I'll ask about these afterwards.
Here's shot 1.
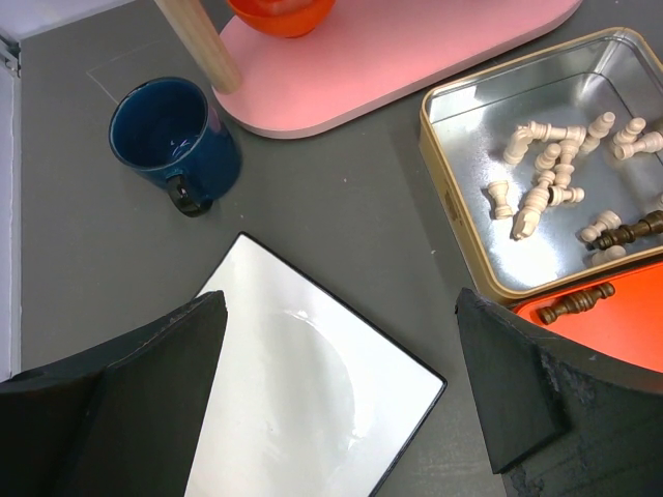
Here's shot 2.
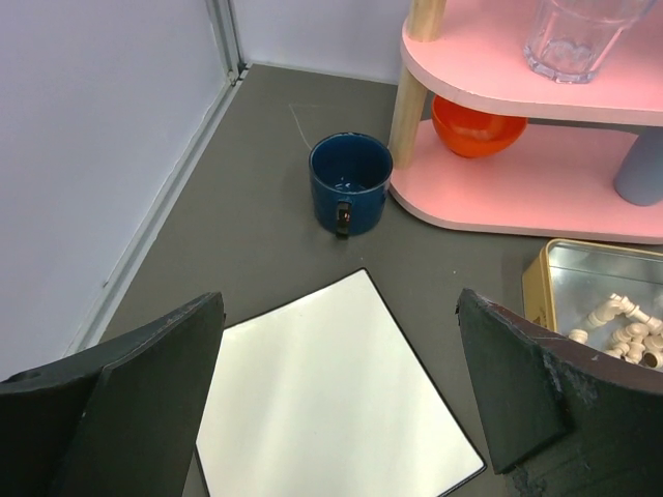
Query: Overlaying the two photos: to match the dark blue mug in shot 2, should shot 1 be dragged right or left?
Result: right
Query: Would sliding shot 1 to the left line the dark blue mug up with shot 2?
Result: no
